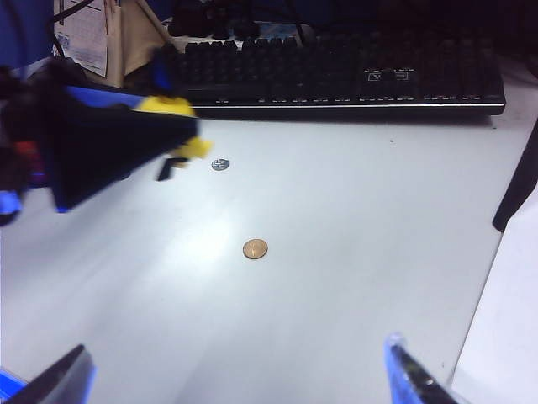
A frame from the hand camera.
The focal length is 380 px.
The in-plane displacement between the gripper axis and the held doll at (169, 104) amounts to 5.3 cm left and 1.4 cm up.
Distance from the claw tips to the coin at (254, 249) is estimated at 21.1 cm.
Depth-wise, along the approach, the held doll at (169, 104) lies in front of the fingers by 15.0 cm.
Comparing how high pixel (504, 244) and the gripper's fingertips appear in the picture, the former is higher.
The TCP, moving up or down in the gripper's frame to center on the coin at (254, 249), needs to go 11.2 cm down.
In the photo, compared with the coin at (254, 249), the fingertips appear lower.
